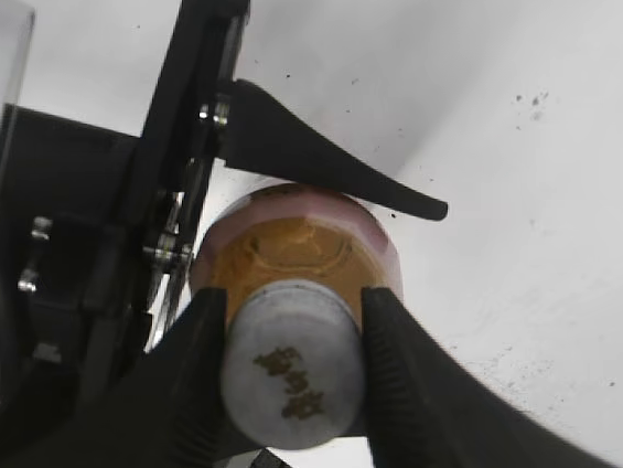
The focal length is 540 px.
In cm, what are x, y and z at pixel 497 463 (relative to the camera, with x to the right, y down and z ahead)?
(2.1, 2.5, 6.2)

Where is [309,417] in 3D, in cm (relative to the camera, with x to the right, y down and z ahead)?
(0.0, 3.5, 10.4)

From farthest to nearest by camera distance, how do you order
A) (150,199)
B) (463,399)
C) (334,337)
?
(150,199) → (334,337) → (463,399)

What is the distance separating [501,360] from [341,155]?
233 mm

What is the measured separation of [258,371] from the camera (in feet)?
0.33

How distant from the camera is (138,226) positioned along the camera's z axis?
0.419 feet

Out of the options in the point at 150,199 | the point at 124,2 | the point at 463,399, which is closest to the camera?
the point at 463,399

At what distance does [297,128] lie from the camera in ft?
0.47

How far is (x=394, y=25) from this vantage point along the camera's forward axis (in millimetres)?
293

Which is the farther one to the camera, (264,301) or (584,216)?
(584,216)

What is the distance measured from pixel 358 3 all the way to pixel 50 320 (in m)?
0.23

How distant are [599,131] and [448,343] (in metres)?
0.15

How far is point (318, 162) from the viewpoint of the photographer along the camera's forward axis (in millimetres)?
147

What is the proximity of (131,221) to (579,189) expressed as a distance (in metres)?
0.27

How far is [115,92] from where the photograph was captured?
11.89 inches

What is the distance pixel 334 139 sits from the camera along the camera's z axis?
30.7cm

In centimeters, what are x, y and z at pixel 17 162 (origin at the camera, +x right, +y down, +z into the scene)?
(-6.9, -1.7, 12.7)

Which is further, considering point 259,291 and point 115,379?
point 115,379

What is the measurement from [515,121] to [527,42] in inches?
1.66

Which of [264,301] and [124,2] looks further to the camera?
[124,2]

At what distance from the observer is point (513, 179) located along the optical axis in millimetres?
309

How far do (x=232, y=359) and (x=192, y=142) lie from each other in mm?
69

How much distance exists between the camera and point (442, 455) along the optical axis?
6.4 cm
